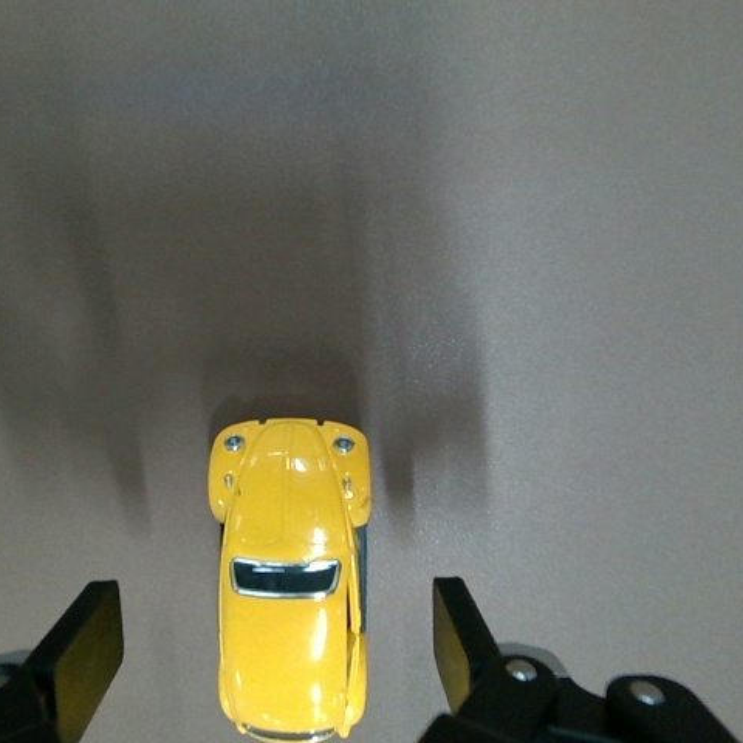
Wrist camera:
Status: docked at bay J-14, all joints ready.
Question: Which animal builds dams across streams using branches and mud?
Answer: Beavers build dams across streams using branches and mud.

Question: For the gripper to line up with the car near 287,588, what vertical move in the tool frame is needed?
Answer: Move 1.0 cm up.

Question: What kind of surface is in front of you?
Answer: It is a plain, smooth grey surface with some soft shadows across it.

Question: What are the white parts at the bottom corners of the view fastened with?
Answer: Those parts are black rather than white, and they have silver-coloured screws or bolts in them.

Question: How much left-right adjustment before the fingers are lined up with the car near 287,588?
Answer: 0.3 cm right, roughly.

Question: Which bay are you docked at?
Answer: Bay J-14.

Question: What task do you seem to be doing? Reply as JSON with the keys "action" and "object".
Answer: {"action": "reach for or grasp", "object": "yellow toy car"}

